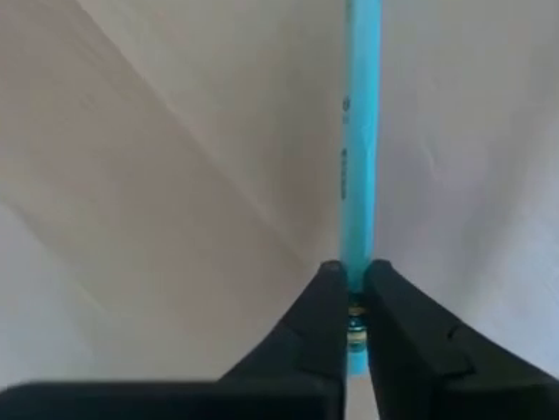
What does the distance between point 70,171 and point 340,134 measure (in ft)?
0.22

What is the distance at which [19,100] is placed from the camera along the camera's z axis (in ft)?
0.36

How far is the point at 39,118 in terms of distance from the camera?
0.368ft

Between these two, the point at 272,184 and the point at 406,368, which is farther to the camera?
the point at 272,184

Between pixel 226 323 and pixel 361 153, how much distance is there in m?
0.06

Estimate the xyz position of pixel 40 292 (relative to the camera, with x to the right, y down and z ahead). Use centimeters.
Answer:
(-6.2, 2.1, 12.1)

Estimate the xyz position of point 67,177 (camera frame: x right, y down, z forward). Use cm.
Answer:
(-5.2, -0.8, 11.5)

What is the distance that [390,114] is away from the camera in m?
0.11

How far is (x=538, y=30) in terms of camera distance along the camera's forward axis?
0.335 ft

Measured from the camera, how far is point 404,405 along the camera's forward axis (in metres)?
0.07

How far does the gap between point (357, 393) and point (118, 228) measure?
7.6 cm

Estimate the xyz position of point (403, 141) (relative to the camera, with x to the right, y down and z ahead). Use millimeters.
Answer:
(30, -16, 109)

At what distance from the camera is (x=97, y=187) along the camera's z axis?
115 mm

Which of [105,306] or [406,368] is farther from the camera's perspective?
[105,306]

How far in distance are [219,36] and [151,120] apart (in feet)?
0.08

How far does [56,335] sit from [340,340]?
0.293 ft

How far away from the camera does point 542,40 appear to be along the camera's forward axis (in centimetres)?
10.3

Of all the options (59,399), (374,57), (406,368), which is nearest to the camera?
(59,399)

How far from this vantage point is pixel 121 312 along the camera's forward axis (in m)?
0.12

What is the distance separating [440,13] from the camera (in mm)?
103

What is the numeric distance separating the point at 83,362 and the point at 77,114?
0.07 meters

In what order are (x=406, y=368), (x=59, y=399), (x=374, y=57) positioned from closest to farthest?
(x=59, y=399)
(x=406, y=368)
(x=374, y=57)

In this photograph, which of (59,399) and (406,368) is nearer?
(59,399)
